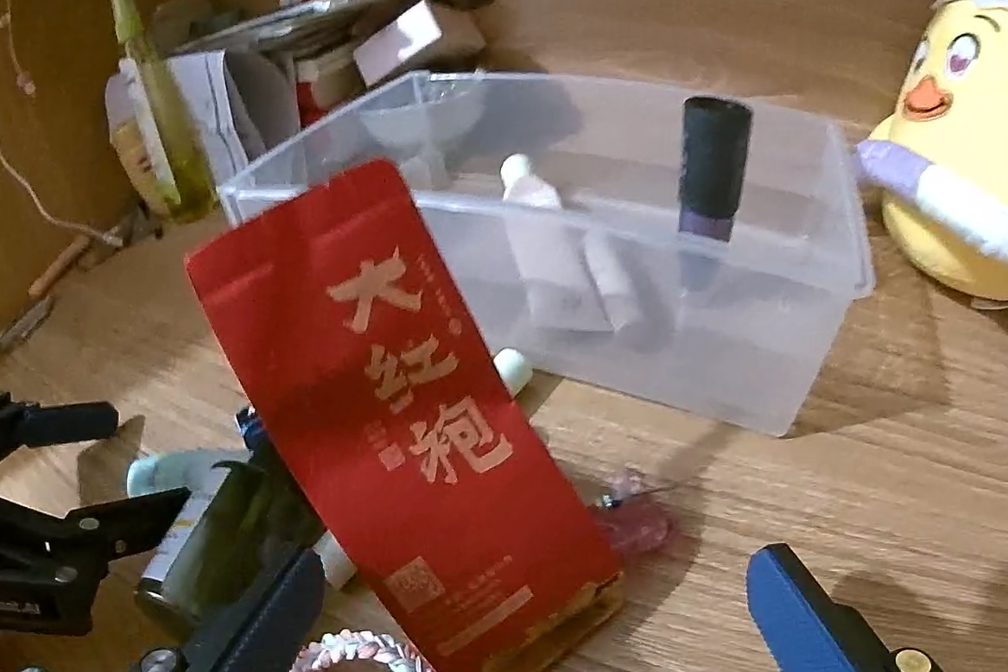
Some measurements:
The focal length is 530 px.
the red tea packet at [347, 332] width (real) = 5.2 cm
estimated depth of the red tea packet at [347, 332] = 11.0 cm
